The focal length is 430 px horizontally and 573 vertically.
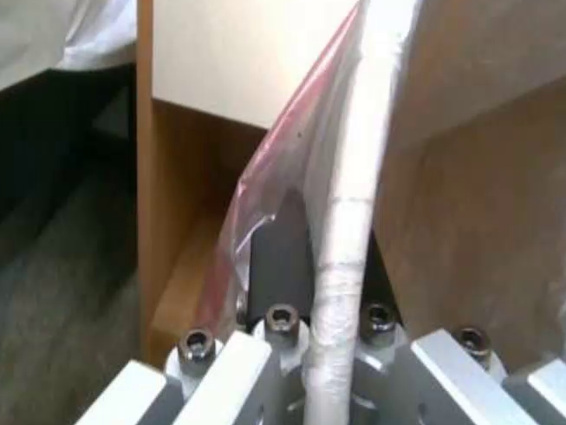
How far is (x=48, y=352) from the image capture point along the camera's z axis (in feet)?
1.63

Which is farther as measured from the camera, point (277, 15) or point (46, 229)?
point (46, 229)

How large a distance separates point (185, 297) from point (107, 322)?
11.3 cm

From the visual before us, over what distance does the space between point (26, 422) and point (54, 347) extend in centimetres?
7.9

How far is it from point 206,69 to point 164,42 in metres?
0.04

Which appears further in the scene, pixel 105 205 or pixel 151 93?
pixel 105 205

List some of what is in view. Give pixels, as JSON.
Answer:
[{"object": "garbage bag", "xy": [542, 4]}]

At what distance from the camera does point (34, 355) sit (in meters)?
0.49

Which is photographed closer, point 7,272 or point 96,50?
point 96,50

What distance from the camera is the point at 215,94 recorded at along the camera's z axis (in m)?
0.35

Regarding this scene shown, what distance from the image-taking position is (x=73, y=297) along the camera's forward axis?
552 millimetres

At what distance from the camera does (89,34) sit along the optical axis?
38.5 cm

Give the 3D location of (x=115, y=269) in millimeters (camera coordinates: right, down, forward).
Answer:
(-240, 61, 597)

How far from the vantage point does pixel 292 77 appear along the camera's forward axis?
0.34 meters

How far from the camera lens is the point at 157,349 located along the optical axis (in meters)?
0.48

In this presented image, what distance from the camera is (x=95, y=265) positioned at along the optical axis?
59.3 centimetres

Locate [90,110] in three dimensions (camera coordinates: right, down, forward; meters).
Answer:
(-0.217, -0.086, 0.465)

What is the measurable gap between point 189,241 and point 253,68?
0.957 ft
